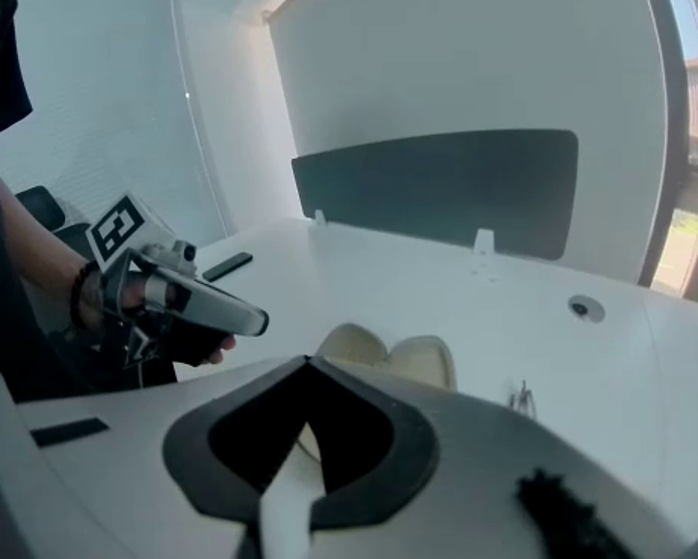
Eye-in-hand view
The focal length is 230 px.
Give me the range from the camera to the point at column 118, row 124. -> The point at column 118, row 124 sits about 0.450 m away.
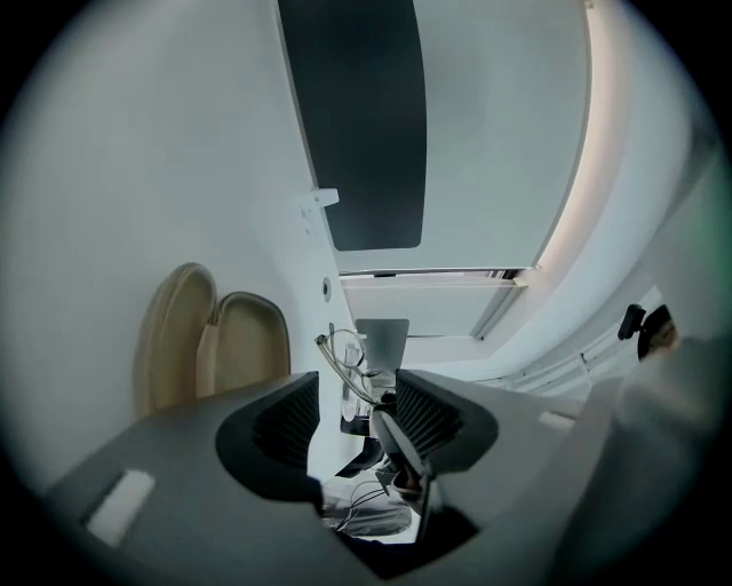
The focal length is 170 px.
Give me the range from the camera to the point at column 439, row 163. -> The point at column 439, row 163 sits about 0.440 m away.
